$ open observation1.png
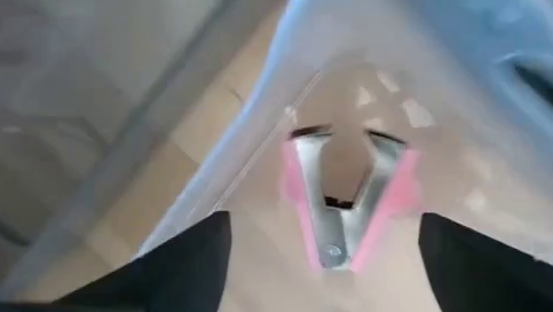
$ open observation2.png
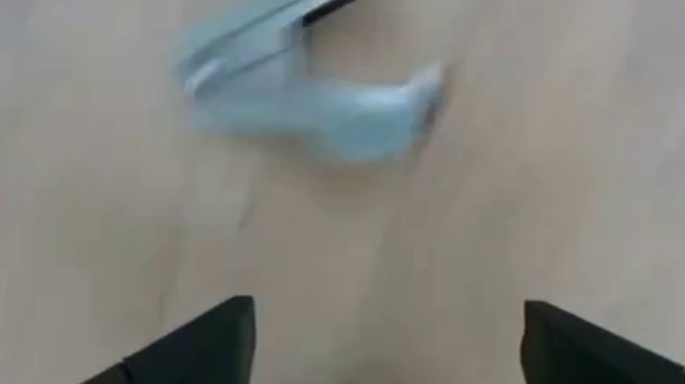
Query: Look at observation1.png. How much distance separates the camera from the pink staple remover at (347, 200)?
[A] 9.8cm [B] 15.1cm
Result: [B]
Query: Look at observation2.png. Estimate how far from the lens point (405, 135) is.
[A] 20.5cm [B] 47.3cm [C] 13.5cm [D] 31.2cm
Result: [C]
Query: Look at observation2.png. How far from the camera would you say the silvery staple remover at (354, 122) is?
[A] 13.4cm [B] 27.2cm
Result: [A]
